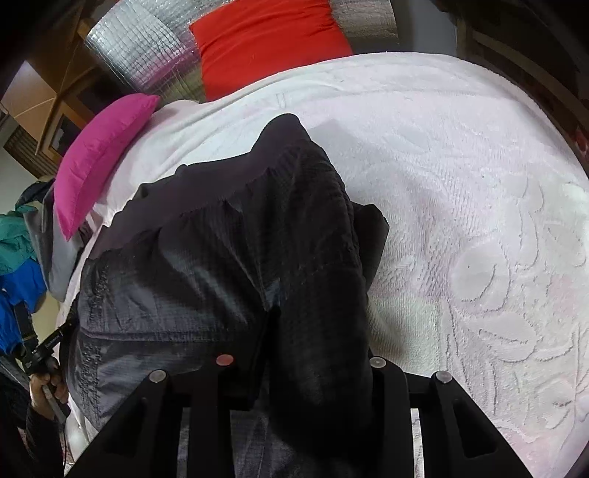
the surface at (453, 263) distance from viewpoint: 5.1 inches
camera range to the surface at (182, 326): 5.3 inches
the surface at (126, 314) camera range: 6.0 inches
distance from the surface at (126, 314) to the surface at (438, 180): 11.2 inches
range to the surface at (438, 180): 6.0 inches
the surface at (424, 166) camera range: 6.4 inches
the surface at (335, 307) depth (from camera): 3.6 inches
